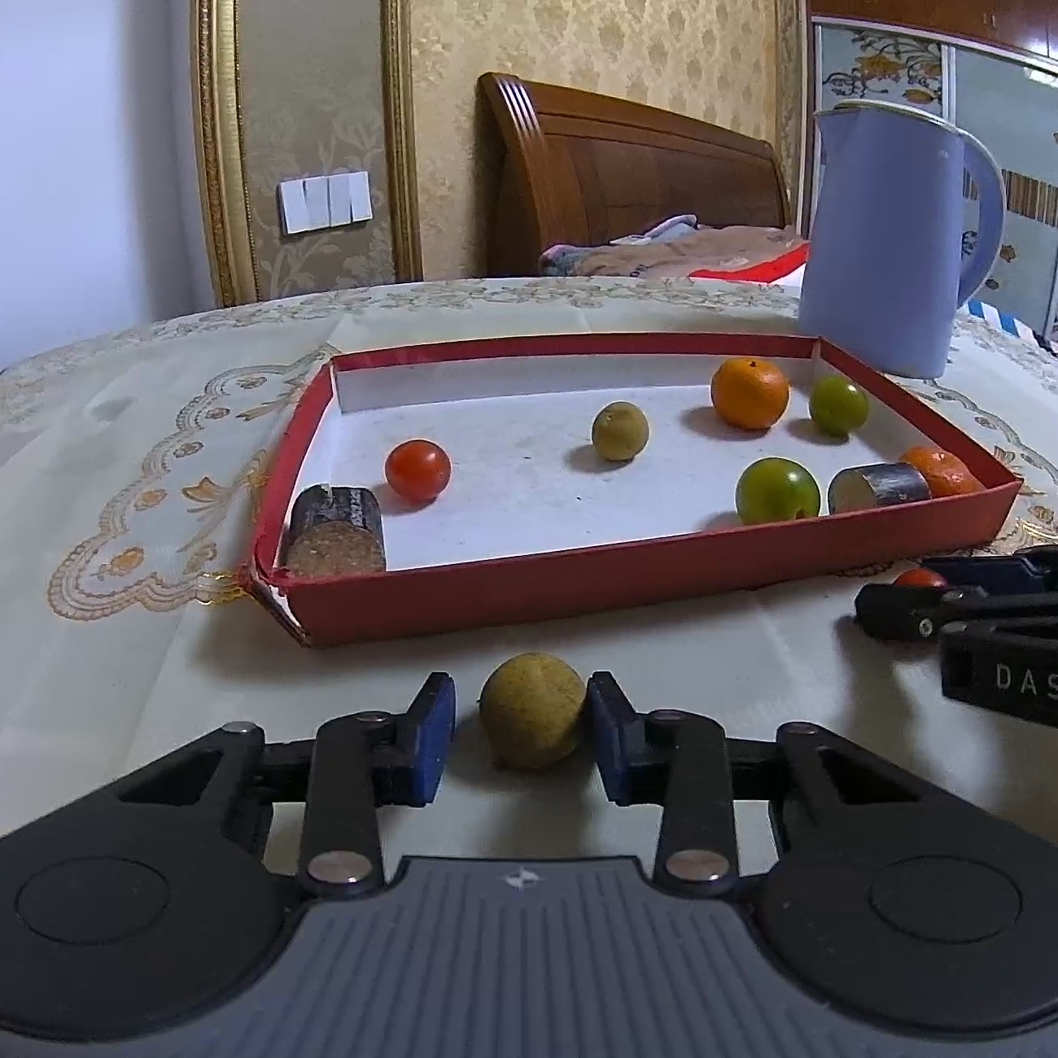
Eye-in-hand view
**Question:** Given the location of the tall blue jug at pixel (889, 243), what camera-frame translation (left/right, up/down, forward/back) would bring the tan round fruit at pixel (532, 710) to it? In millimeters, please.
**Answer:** right 292, up 278, forward 241

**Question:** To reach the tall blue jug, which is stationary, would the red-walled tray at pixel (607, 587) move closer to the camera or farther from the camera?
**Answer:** farther

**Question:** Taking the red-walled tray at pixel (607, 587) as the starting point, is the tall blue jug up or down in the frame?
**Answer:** up

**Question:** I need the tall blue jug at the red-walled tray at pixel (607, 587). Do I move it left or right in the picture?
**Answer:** left

